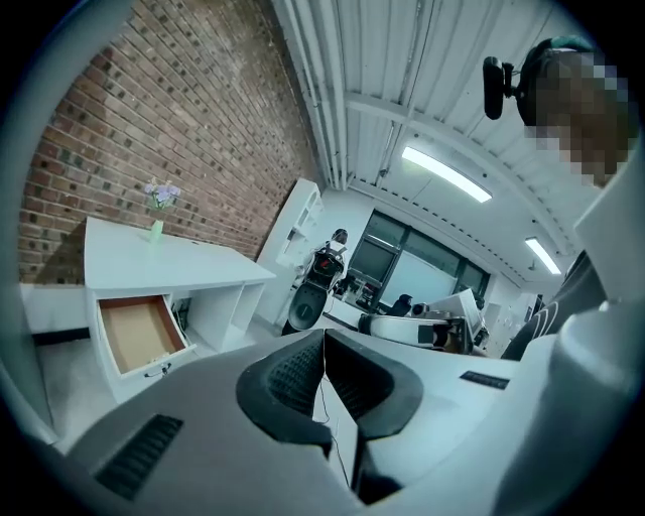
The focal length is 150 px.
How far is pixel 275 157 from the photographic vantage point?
151.1 cm

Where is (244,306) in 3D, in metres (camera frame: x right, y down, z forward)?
(-0.795, 0.503, 1.403)

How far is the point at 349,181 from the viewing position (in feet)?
10.35

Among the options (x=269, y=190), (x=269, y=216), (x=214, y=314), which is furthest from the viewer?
(x=269, y=216)

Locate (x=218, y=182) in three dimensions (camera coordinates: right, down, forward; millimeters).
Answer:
(-867, -616, 1043)

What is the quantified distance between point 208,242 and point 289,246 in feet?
4.60

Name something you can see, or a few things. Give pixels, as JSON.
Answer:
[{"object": "drawer", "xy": [136, 332]}]

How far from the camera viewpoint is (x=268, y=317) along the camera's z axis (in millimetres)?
1974

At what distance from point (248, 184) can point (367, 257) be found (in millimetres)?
2913

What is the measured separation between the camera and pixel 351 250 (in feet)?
10.56

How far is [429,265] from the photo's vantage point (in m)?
3.43

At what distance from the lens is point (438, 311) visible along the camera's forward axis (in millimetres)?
189

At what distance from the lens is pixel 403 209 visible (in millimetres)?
3199

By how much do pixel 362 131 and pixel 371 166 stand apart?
852 mm

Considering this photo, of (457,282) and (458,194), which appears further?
(457,282)

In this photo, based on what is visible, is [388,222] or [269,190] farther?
[388,222]

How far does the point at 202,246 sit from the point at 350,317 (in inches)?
115.50

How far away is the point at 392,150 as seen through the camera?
201.8cm
